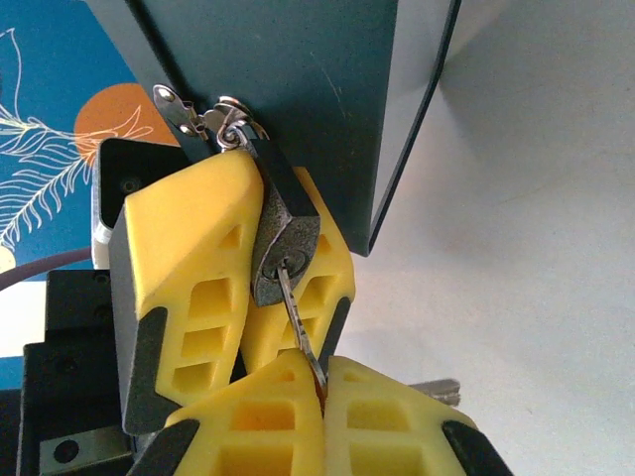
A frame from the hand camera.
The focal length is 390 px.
Between the surface at 400,216 and the padlock at 283,239, the distance is 19 centimetres.
Of the key at 299,332 and the surface at 617,160, the one sitting further away is the surface at 617,160.
The camera sees the padlock at 283,239 at a depth of 8 centimetres.
The key at 299,332 and the surface at 617,160 are 12 centimetres apart.
Going straight from the surface at 569,269 to the surface at 120,66 covers 64 centimetres.
Straight-line distance, the surface at 626,344 to the surface at 272,303: 11 centimetres.
The depth of the surface at 547,75 is 15 centimetres.
Between the surface at 626,344 and the surface at 400,216, the object deeper in the scene is the surface at 400,216.
